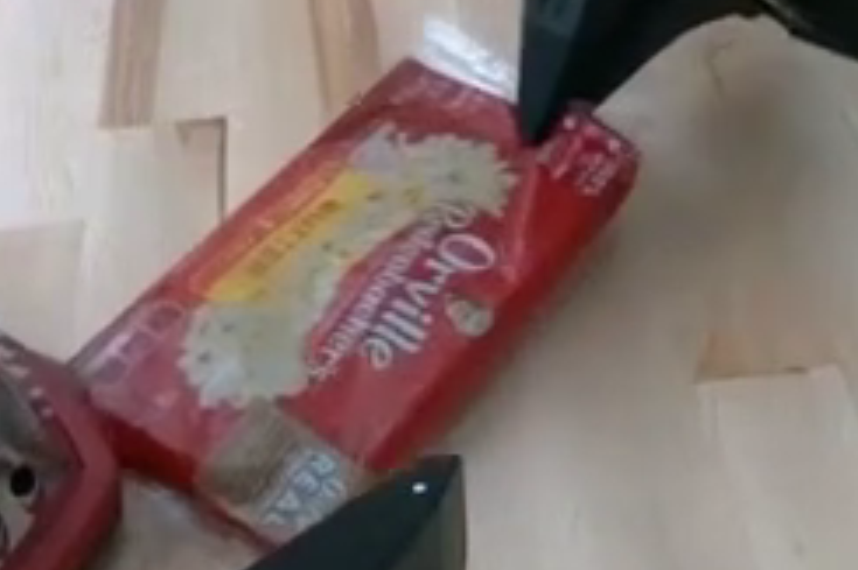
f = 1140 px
Prompt: Tell me the distance from the viewpoint to the packet. I need it in millimeters.
Response: approx. 311 mm

Prompt: Looking at this picture, how long is the packet (millimeters)?
Response: approx. 140 mm

